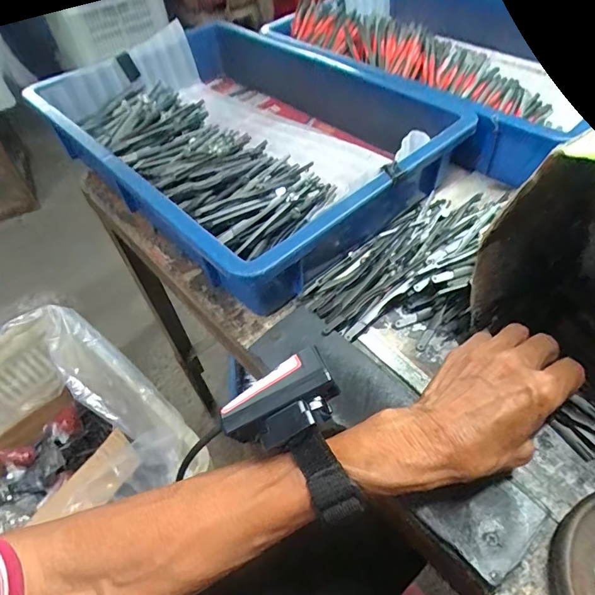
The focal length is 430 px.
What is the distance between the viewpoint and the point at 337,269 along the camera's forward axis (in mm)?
388

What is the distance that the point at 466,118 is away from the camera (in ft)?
1.297

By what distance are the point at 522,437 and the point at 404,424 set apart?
0.062 m

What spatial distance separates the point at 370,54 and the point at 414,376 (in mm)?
395

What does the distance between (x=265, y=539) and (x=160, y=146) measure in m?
0.347

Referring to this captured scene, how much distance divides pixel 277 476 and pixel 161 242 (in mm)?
280

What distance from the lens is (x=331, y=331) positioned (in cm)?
33.9

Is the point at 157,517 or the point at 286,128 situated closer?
the point at 157,517

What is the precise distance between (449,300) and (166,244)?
0.899 ft

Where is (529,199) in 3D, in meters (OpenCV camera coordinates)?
(0.157, -0.066, 0.294)

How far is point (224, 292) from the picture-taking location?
0.380 meters

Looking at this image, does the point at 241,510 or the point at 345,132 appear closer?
the point at 241,510

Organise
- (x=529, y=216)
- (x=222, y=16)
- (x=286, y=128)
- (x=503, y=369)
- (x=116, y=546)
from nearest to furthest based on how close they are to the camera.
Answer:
(x=116, y=546) → (x=503, y=369) → (x=529, y=216) → (x=286, y=128) → (x=222, y=16)

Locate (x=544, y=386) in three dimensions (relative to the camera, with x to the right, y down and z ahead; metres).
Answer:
(0.132, 0.047, 0.232)

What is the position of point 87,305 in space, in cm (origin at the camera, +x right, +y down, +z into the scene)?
(-53.8, 2.0, 111.7)

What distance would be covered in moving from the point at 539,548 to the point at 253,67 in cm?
58.3

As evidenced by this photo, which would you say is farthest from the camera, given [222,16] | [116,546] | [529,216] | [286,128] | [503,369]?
[222,16]

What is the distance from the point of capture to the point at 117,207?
0.478 meters

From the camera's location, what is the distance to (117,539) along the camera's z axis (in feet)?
0.721

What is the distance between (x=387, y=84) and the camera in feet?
1.597

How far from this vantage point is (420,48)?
19.47 inches

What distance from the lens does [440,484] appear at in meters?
0.236

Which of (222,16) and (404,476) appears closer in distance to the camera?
(404,476)
